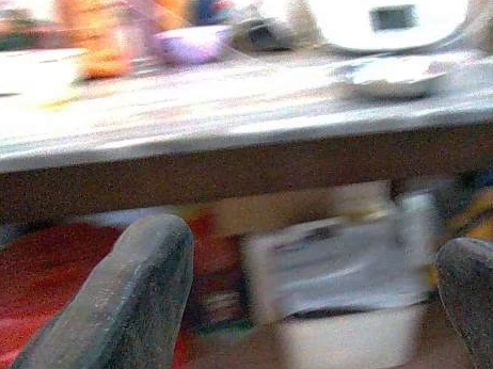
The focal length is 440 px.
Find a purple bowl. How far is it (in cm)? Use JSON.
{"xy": [191, 46], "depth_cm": 90.3}
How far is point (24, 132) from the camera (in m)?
0.56
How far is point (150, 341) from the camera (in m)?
0.07
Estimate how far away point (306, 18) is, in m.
1.06
